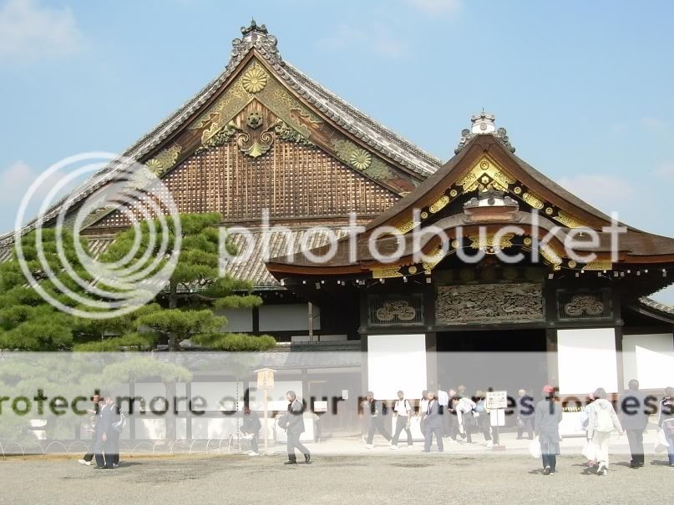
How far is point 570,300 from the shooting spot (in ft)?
71.0

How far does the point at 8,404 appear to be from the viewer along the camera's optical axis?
2056 cm

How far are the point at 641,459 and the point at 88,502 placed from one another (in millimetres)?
9351

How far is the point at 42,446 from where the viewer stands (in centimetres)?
2171

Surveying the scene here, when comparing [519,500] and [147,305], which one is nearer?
[519,500]

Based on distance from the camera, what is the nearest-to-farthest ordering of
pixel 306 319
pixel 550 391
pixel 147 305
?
1. pixel 550 391
2. pixel 147 305
3. pixel 306 319

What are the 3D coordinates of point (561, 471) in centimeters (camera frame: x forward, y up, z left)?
(1457, -370, -380)

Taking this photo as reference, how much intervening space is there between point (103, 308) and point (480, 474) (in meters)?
10.8

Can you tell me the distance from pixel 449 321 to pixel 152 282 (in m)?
7.51

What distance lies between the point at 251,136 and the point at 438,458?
16597 millimetres

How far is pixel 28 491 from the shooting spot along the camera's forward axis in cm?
1381

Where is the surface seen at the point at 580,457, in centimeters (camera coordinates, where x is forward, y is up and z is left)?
(1700, -404, -482)

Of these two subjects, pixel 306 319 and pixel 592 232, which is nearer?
pixel 592 232

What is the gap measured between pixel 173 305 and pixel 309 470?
23.9 feet

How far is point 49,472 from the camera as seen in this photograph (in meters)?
16.8

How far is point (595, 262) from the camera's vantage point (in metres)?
20.2

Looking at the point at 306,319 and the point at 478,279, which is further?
the point at 306,319

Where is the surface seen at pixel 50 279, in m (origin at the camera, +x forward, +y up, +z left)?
(21.40, -0.67, 7.14)

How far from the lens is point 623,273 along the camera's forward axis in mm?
20857

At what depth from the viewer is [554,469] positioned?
14.3m

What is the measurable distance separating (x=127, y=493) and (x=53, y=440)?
382 inches

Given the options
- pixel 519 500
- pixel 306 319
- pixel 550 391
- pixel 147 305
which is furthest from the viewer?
pixel 306 319

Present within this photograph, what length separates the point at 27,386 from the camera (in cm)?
2000
